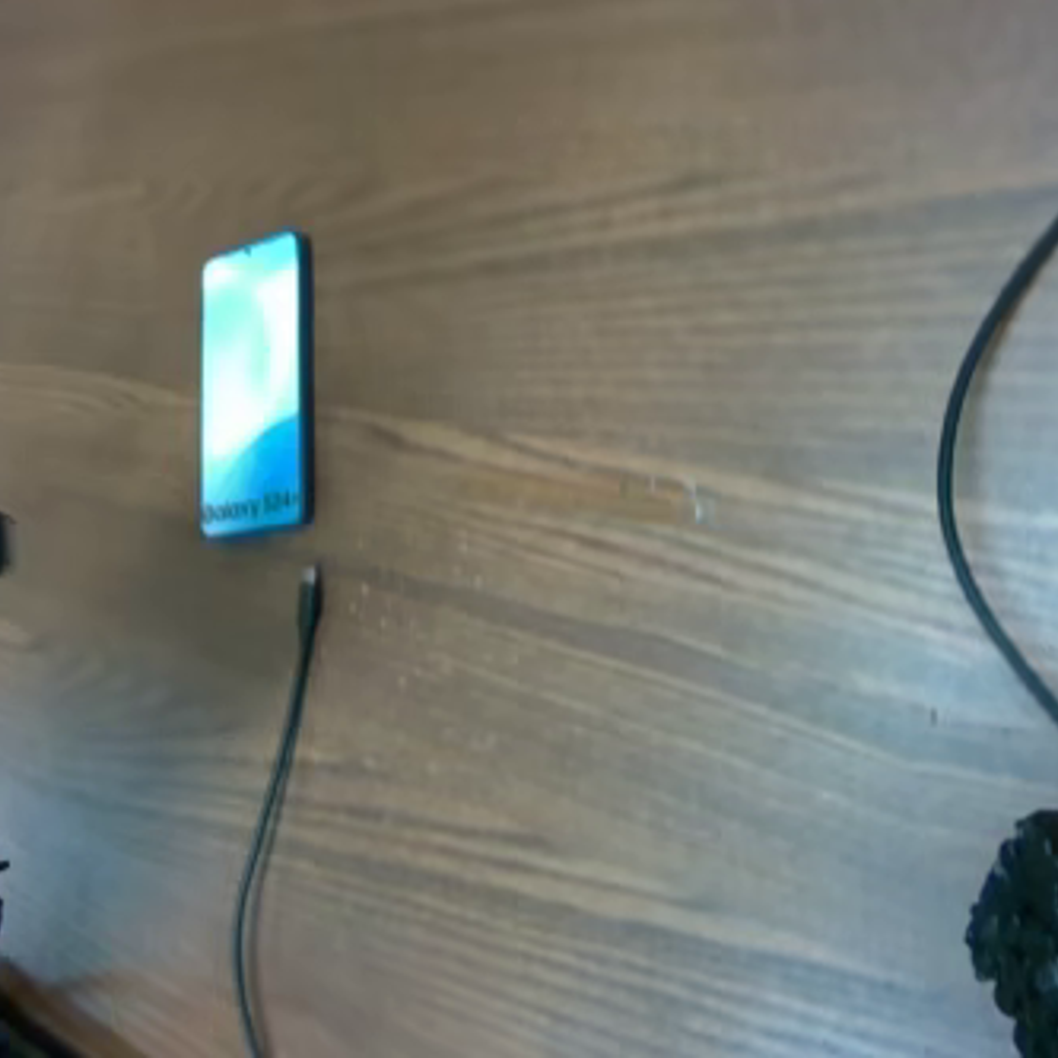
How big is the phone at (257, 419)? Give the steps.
True size ≈ 15.7 cm
Edges: (257, 243), (257, 532)
Apparent size = 532 − 243 = 289 px
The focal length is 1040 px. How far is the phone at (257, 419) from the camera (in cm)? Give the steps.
Depth = focal length × true size ÷ apparent size = 1040 × 15.7 ÷ 289 = 56.5 cm
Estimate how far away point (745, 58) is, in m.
0.426
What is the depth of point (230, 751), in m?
0.526
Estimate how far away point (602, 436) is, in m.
0.436
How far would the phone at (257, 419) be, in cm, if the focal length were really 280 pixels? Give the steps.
Depth = focal length × true size ÷ apparent size = 280 × 15.7 ÷ 289 = 15.2 cm
